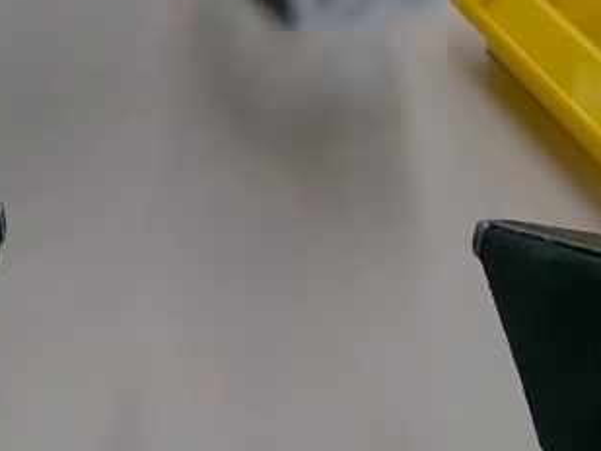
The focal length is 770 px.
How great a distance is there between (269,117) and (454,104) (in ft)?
0.265

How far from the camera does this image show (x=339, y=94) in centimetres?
31.7

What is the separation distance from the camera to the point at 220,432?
0.727ft

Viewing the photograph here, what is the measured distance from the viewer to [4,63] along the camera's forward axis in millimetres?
292

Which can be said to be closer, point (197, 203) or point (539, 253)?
point (539, 253)

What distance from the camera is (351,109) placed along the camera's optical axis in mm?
314

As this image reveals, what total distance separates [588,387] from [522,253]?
0.019m

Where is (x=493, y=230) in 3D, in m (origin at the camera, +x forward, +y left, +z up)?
(0.106, -0.025, 0.000)

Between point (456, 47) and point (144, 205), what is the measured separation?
16.8 cm

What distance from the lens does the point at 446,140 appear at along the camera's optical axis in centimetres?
31.4

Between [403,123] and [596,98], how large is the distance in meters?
0.070

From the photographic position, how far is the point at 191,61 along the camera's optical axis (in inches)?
12.28

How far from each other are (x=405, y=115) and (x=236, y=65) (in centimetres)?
7.2

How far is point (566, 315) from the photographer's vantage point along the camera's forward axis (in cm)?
8.6

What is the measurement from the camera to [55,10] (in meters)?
0.316

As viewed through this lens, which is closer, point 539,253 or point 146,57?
point 539,253

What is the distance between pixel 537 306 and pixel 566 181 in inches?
9.27

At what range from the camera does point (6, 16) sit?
12.15 inches

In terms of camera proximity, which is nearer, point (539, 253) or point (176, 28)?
point (539, 253)

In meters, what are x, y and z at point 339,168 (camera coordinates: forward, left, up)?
(0.292, -0.014, 0.022)

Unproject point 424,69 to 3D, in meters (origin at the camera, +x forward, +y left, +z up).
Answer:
(0.339, -0.053, 0.068)
